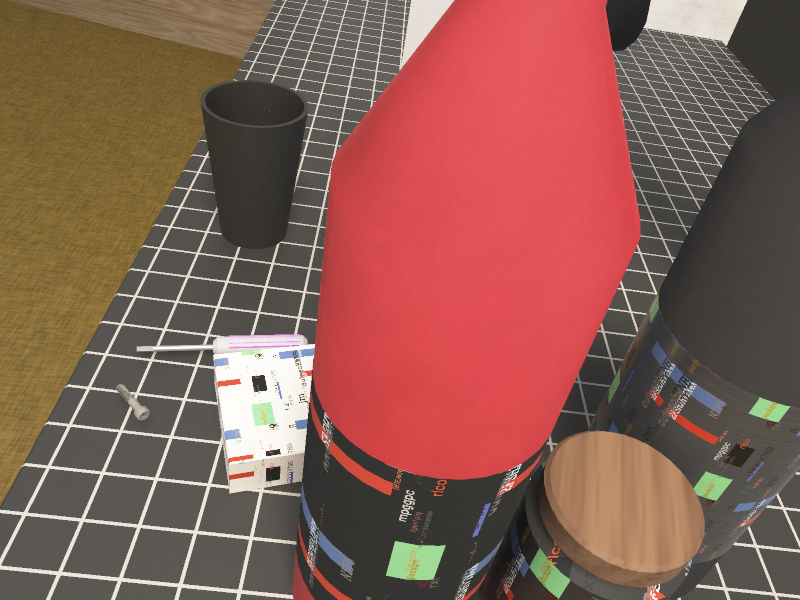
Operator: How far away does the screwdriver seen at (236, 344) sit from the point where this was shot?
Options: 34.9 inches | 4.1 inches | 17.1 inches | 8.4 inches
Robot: 17.1 inches
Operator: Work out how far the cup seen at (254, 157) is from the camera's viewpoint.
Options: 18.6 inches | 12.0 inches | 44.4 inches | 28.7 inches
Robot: 18.6 inches
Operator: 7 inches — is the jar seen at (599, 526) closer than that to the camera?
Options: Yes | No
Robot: No
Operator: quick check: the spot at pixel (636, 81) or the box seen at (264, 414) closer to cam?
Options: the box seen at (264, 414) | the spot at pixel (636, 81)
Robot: the box seen at (264, 414)
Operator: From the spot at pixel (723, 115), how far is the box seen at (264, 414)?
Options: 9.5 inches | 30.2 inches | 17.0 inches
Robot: 30.2 inches
